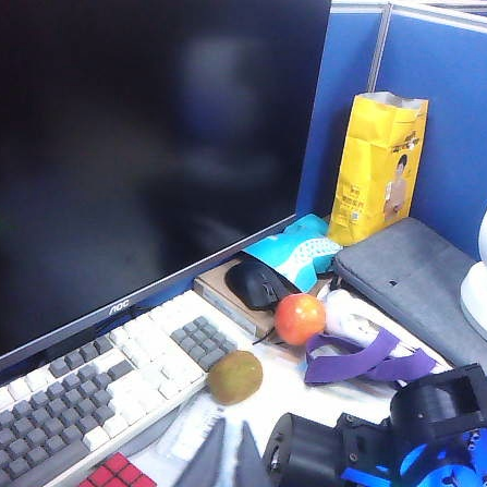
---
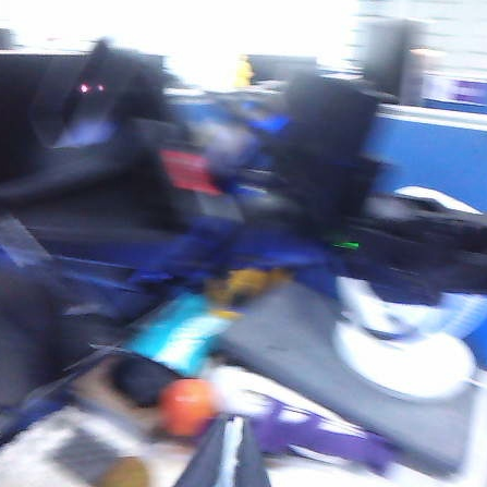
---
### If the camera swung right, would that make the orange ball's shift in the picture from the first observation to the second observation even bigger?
yes

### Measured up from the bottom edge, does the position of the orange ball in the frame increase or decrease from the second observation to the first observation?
increase

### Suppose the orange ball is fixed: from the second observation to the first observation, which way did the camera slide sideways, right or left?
left

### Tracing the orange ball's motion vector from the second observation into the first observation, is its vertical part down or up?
up

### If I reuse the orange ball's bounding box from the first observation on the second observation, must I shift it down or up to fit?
down

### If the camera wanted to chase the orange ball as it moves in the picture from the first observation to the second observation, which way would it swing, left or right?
left

